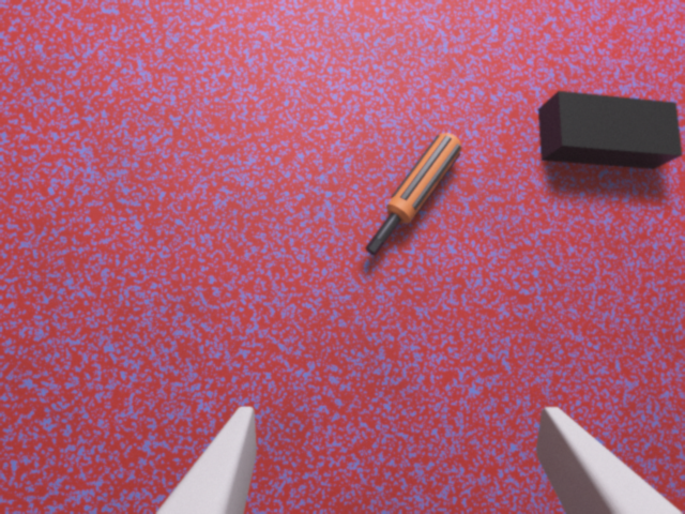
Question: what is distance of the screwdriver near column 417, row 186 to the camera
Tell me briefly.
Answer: It's 366 mm away.

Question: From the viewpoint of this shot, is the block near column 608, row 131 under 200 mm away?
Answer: No

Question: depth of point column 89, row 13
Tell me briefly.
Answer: I'd say 375 mm.

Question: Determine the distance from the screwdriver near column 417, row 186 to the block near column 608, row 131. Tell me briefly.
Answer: I get 152 mm.

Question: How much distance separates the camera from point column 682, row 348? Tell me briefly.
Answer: Depth: 398 mm.

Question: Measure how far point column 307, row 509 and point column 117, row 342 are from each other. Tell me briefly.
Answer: Around 160 mm, point to point.

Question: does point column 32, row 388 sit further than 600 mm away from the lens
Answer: No

